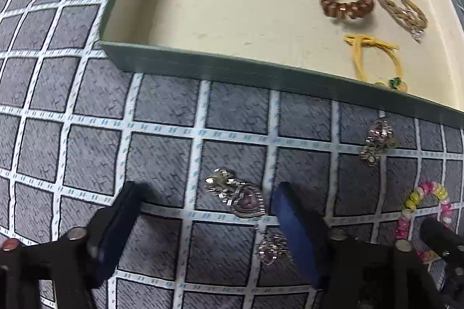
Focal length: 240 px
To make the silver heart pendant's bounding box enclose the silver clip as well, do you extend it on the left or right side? Right.
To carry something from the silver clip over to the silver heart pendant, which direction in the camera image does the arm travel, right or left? Left.
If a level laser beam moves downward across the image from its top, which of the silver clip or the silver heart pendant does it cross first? The silver clip.
